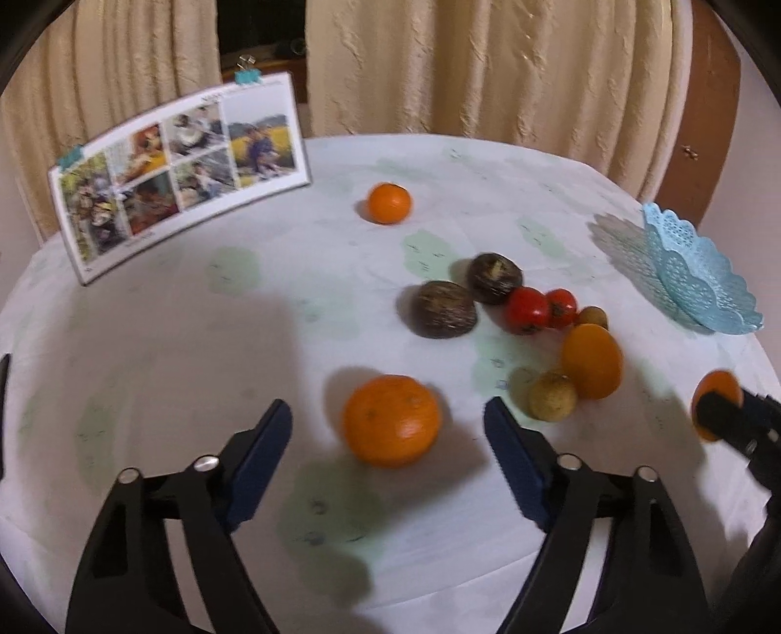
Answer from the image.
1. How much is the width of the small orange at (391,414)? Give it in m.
0.038 m
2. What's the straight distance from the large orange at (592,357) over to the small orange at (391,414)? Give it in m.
0.111 m
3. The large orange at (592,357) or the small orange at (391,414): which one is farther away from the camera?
The large orange
